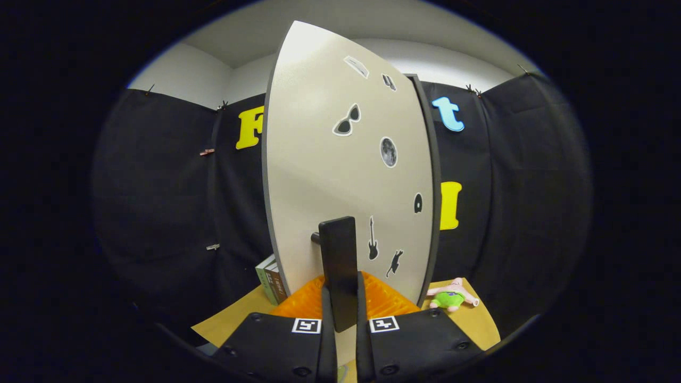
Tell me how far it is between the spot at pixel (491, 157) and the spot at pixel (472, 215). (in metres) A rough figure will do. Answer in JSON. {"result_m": 0.54}
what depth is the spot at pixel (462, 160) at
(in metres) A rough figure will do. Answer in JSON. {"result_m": 1.03}
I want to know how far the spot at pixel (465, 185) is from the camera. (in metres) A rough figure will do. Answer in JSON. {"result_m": 1.05}
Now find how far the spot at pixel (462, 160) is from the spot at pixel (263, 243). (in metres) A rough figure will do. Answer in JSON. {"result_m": 1.50}
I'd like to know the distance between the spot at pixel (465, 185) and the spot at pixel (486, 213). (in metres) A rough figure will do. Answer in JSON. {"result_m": 0.33}
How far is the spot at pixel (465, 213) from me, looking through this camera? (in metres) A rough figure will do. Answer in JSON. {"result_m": 1.07}
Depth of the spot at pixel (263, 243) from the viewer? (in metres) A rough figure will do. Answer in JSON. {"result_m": 0.98}
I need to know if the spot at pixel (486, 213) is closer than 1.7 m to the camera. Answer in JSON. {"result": true}
